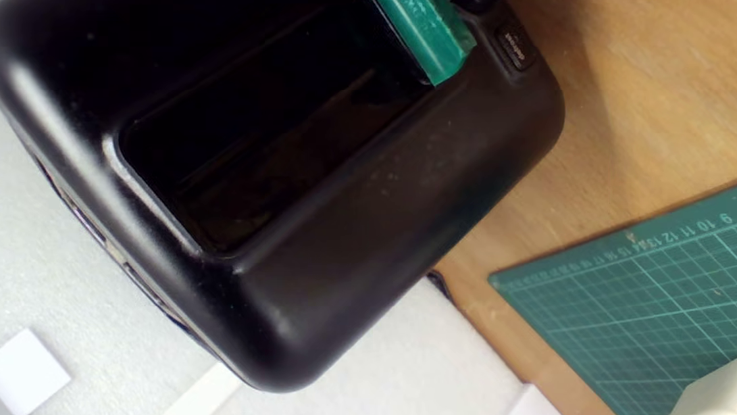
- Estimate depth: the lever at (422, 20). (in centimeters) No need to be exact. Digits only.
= 19
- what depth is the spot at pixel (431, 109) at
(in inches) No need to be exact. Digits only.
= 8
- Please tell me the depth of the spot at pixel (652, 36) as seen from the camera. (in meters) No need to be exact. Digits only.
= 0.21
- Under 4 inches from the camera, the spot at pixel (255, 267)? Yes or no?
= No.
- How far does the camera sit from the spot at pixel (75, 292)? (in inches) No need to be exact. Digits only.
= 19
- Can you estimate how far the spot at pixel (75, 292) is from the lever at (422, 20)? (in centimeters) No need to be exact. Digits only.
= 44
